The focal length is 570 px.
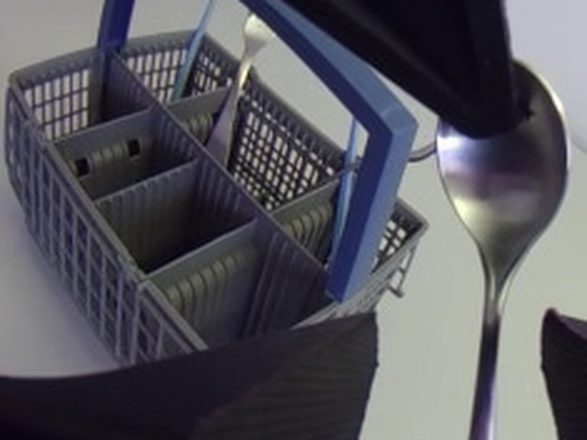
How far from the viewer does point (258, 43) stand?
0.372 meters

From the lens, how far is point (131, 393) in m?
0.075

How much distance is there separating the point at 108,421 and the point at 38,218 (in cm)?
29.0

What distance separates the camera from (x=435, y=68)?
0.353ft

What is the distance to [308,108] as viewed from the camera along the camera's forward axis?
568mm

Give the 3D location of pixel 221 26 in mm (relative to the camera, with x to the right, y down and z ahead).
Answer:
(-94, -222, 644)

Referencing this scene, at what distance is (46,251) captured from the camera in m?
0.334

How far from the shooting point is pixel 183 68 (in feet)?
1.221

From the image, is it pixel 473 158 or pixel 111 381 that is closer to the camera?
pixel 111 381

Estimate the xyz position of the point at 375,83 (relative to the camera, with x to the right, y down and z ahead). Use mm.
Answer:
(30, -50, 205)

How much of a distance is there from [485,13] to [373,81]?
4.32 inches

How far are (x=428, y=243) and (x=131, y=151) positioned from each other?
0.869ft

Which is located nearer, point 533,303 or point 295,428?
point 295,428

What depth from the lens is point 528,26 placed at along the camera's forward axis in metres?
0.683

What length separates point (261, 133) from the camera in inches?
13.50

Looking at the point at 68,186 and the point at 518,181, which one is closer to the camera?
the point at 518,181

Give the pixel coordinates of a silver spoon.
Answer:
(495,231)

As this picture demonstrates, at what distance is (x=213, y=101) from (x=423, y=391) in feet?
0.765
